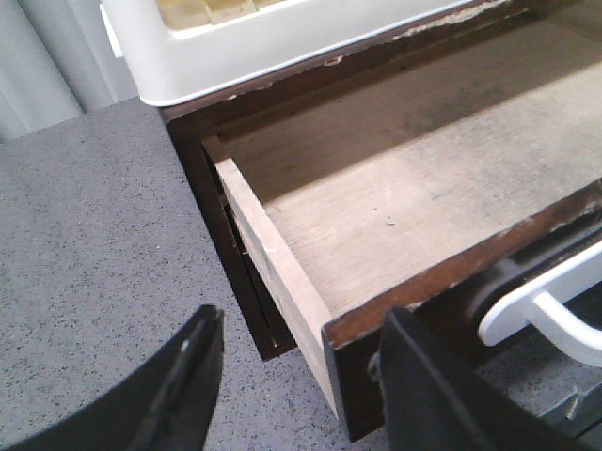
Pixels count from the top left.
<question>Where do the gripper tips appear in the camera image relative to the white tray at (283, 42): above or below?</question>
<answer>below</answer>
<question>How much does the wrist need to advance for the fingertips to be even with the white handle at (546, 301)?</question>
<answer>roughly 4.2 cm</answer>
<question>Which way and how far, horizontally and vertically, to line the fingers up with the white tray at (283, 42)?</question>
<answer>left by 0.6 cm, up by 6.7 cm</answer>
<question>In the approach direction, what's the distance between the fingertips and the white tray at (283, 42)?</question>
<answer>roughly 13.2 cm</answer>
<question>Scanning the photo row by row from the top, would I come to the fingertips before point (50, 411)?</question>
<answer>yes</answer>
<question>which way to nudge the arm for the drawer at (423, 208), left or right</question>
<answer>right</answer>
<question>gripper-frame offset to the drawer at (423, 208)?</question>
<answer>right by 7.4 cm, down by 2.4 cm, forward by 15.6 cm</answer>
